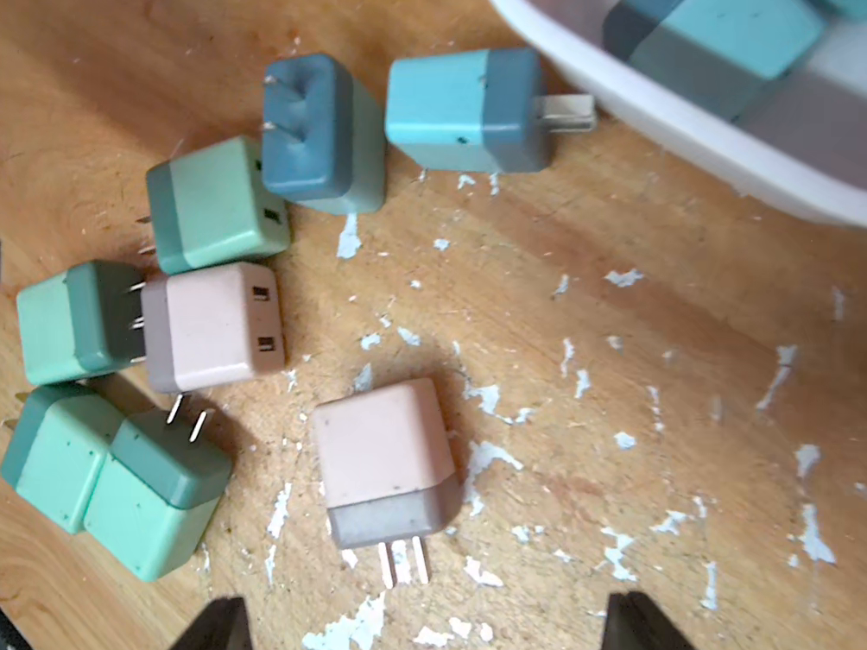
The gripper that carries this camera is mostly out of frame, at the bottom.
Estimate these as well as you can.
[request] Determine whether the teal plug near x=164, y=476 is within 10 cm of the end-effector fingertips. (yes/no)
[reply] No
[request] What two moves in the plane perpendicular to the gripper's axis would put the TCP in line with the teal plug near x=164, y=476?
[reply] 9.8 cm left; 6.4 cm down
